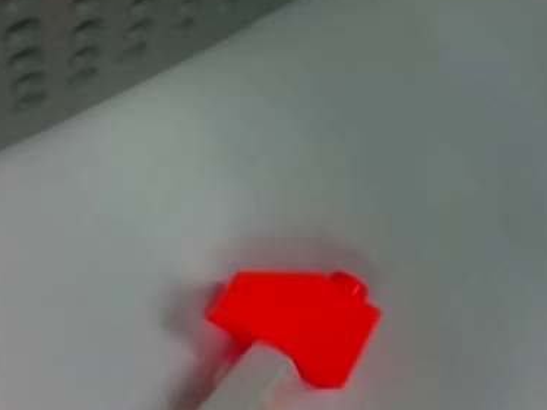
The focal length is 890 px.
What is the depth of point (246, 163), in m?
0.20
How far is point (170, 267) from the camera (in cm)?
19.2
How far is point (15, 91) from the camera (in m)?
0.14
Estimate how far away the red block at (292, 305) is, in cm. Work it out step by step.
Actual span ~ 2.9 cm
Opposite edges: (240, 273), (362, 349)
Span in pixels = sqrt((362 - 240)**2 + (349 - 273)**2) = 144 px
Depth = focal length * actual span / span in pixels = 890 * 2.9 / 144 = 17.9 cm
